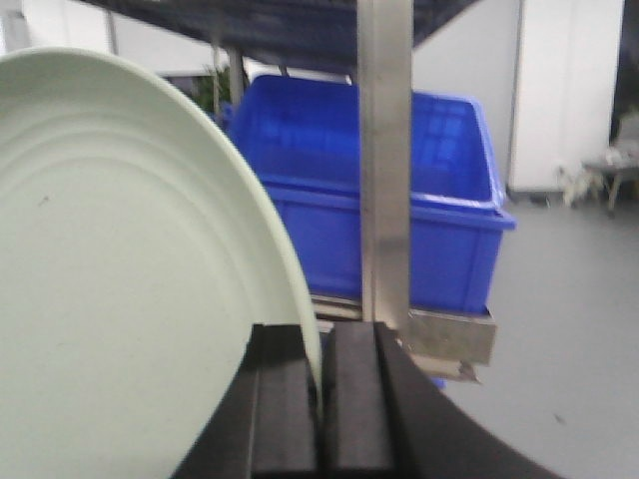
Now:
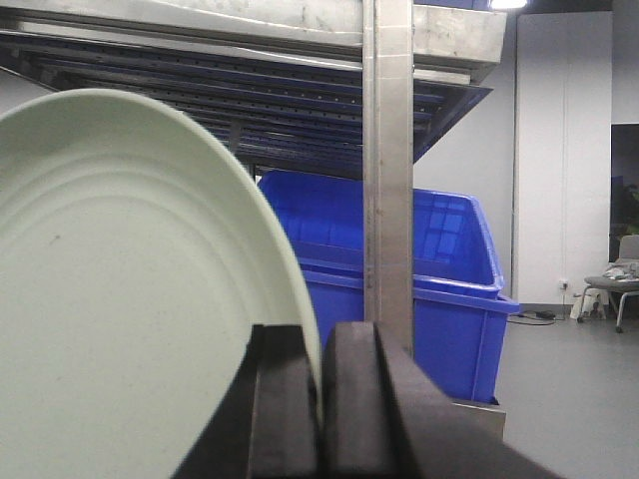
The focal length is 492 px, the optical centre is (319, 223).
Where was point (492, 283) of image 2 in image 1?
[490, 200]
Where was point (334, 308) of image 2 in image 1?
[330, 234]
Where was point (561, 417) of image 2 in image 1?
[546, 297]
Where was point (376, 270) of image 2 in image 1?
[372, 195]
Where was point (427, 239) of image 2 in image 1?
[426, 145]
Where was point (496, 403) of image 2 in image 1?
[488, 313]
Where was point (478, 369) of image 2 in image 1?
[471, 283]
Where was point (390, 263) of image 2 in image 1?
[387, 188]
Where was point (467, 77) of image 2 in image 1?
out of view
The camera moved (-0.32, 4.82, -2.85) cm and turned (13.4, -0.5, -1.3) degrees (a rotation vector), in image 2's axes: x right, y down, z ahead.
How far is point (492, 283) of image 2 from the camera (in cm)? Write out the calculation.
Same point in image 1: (490, 200)
Lens distortion: small
Without the rotation = (490, 200) rotated by (-13.4, 0.5, 1.3) degrees = (497, 320)
Disparity in y = 320 - 283 = 37 px
Pixels from centre = 320 - 223 = 97 px
Depth = (focal length * move down - pixels from centre * move ahead) / disparity = (492 * 4.82 - 97 * (-2.85)) / 37 = (2371.44 - (-276.45)) / 37 = 2647.89 / 37 = 71.6 cm
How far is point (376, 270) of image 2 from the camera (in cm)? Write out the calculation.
Same point in image 1: (372, 195)
Lens distortion: small
Without the rotation = (372, 195) rotated by (-13.4, 0.5, 1.3) degrees = (376, 312)
Disparity in y = 312 - 270 = 42 px
Pixels from centre = 312 - 223 = 89 px
Depth = (focal length * move down - pixels from centre * move ahead) / disparity = (492 * 4.82 - 89 * (-2.85)) / 42 = (2371.44 - (-253.65)) / 42 = 2625.09 / 42 = 62.5 cm
